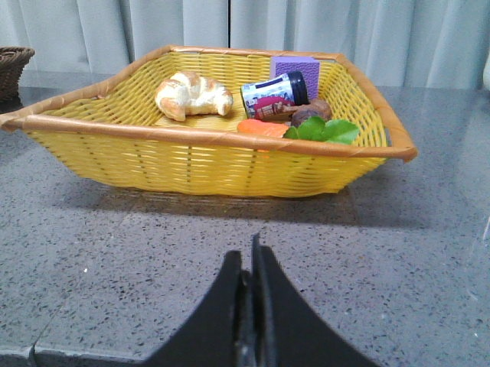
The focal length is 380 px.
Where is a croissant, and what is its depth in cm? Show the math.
Pixel: (193, 94)
Edges: (154, 99), (228, 91)
Apparent size = sqrt((228 - 154)^2 + (99 - 91)^2) = 74 px
Actual size ≈ 9.5 cm
Distance from the camera = focal length * actual size / apparent size = 380 * 9.5 / 74 = 48.8 cm
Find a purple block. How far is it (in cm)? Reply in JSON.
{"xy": [310, 70], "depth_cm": 49.5}
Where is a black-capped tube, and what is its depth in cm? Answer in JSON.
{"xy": [274, 94], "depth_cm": 45.2}
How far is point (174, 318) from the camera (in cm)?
20.5
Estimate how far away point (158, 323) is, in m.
0.202
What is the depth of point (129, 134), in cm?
25.2
